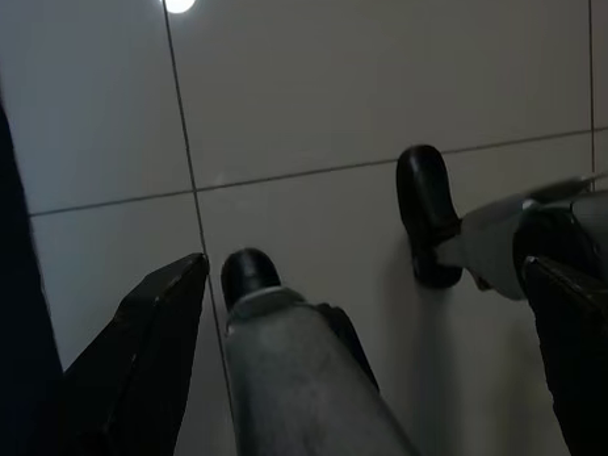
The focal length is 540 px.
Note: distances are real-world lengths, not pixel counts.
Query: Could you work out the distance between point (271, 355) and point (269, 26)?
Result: approx 48.6 cm
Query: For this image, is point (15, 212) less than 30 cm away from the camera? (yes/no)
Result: No
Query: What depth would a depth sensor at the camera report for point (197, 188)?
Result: Looks like 62.6 cm.
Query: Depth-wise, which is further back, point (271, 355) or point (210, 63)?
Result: That's point (210, 63).
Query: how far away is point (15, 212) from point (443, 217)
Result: About 47.4 cm, straight-line.
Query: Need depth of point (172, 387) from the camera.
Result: Looks like 9.0 cm.
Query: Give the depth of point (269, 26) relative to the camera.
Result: It's about 62.2 cm away.
